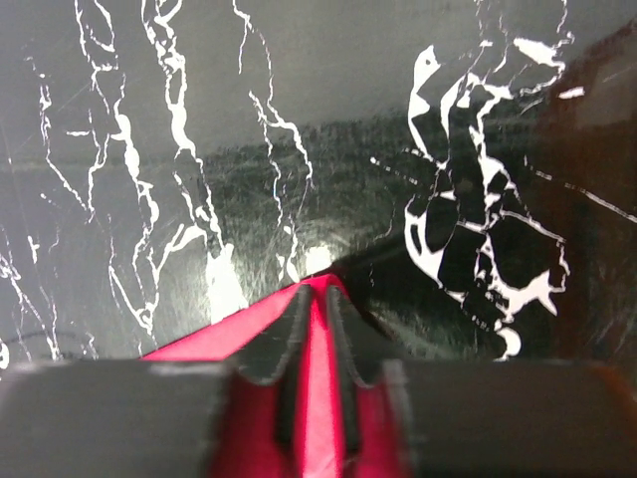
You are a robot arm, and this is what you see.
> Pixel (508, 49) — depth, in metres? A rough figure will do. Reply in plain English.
Around 0.12 metres.
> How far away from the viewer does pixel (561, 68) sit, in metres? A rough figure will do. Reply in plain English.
It's roughly 0.11 metres from the lens.
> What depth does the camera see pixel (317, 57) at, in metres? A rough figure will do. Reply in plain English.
The depth is 0.14 metres.
